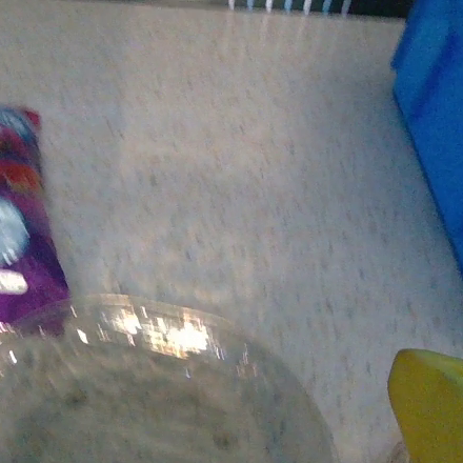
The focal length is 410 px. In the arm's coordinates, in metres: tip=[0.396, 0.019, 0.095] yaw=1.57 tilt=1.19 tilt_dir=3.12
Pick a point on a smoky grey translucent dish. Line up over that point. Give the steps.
Smoky grey translucent dish: at (107, 383)
Where the gripper would land: (174, 453)
Gap right in the picture: about -0.029 m
Gap up in the picture: about 0.025 m
Picture right, in the arm's axes = (cos(yaw), sin(yaw)) = (cos(1.57), sin(1.57)) = (0.001, 1.000)
Picture up, in the arm's axes = (-sin(yaw), cos(yaw)) = (-1.000, 0.001)
Move = gap right * picture right + gap up * picture up = -0.029 * (0.001, 1.000) + 0.025 * (-1.000, 0.001) = (-0.025, -0.029) m
Goal = tip + move = (0.396, 0.019) + (-0.025, -0.029) = (0.371, -0.010) m
Distance to move = sqrt((-0.025)^2 + (-0.029)^2) = 0.038 m
Lined up to begin with (within 0.02 m)? 0.038 >= 0.02, so no
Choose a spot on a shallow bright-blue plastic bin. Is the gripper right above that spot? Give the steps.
Shallow bright-blue plastic bin: at (456, 55)
Where the gripper would land: (174, 453)
Gap right in the picture: about 0.138 m
Gap up in the picture: about 0.165 m
Picture right, in the arm's axes = (cos(yaw), sin(yaw)) = (cos(1.57), sin(1.57)) = (0.001, 1.000)
Picture up, in the arm's axes = (-sin(yaw), cos(yaw)) = (-1.000, 0.001)
Move = gap right * picture right + gap up * picture up = 0.138 * (0.001, 1.000) + 0.165 * (-1.000, 0.001) = (-0.165, 0.138) m
Goal = tip + move = (0.396, 0.019) + (-0.165, 0.138) = (0.231, 0.157) m
Distance to move = sqrt((-0.165)^2 + 0.138^2) = 0.215 m
Lined up (within 0.02 m)? 0.215 >= 0.02, so no
